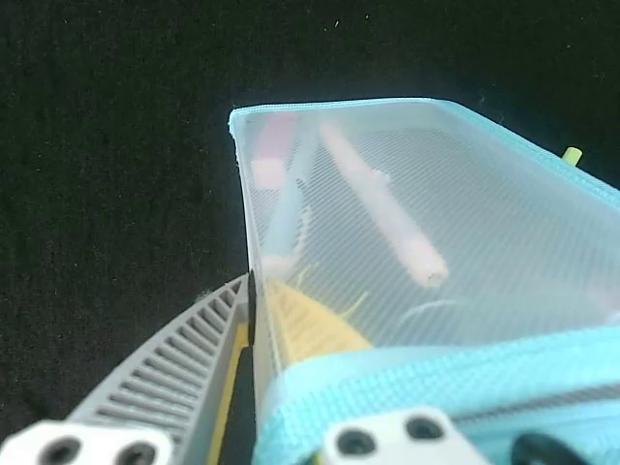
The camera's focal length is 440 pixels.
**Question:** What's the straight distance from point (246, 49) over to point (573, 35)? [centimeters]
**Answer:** 17.6 centimeters

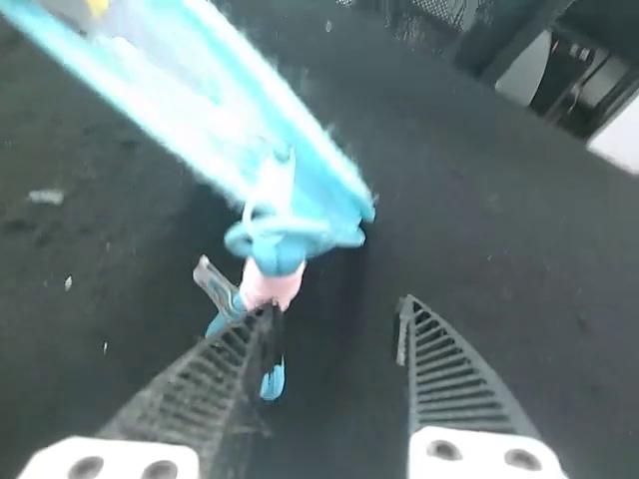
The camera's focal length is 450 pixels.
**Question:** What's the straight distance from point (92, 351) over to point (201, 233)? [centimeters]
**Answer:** 8.3 centimeters

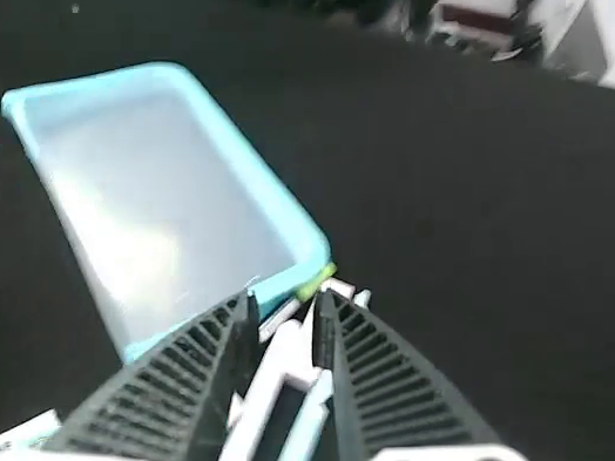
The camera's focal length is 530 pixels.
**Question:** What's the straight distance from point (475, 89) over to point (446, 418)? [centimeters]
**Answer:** 34.8 centimeters

